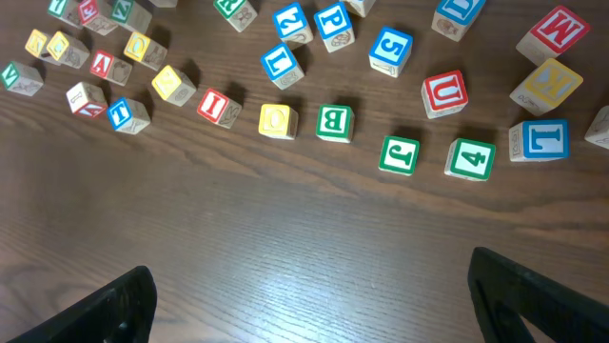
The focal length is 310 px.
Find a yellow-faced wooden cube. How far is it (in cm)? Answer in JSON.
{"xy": [278, 120], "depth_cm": 30.3}
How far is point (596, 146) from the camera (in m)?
0.255
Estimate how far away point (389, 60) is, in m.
0.276
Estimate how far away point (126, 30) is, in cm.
40.3
